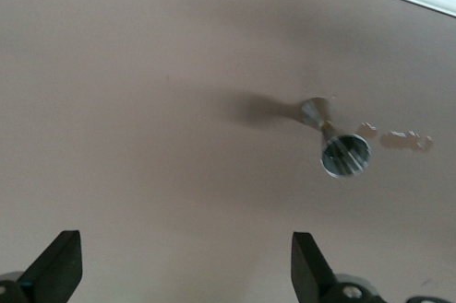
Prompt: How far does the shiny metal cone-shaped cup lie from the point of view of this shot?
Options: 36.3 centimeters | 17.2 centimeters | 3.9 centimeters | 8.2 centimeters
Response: 36.3 centimeters

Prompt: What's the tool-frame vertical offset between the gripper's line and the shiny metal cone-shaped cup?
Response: 1.1 centimeters up

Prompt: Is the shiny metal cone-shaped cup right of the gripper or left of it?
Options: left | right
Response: right

